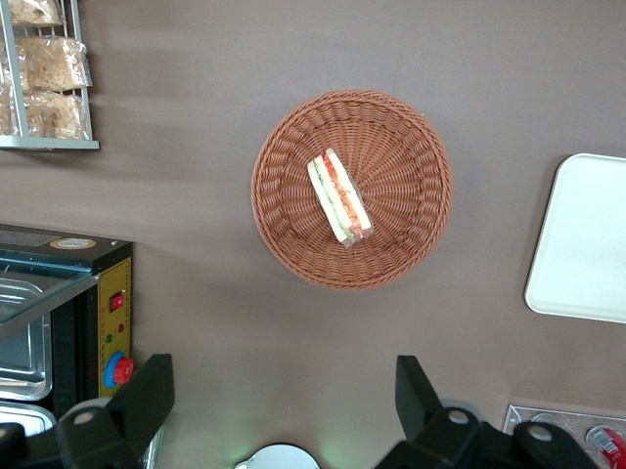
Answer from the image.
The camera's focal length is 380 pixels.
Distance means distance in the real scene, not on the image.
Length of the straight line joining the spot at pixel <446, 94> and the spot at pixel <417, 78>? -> The distance is about 5.1 centimetres.
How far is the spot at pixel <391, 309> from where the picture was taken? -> Looks like 65.4 centimetres.
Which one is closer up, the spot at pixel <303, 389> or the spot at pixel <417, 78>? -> The nearer one is the spot at pixel <417, 78>.
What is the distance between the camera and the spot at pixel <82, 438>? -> 9.6 centimetres or so.
